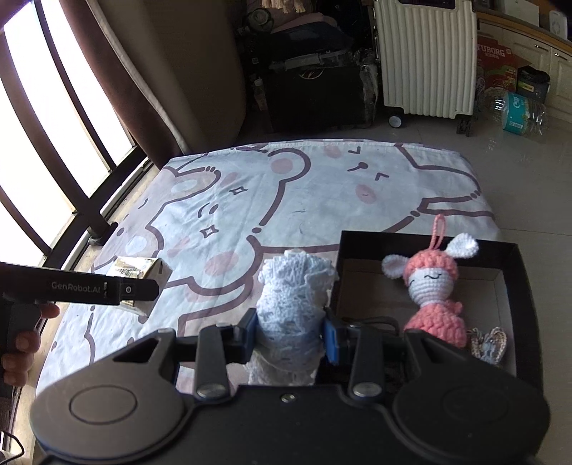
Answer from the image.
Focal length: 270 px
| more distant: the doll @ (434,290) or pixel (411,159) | pixel (411,159) |
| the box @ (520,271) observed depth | 19 centimeters |
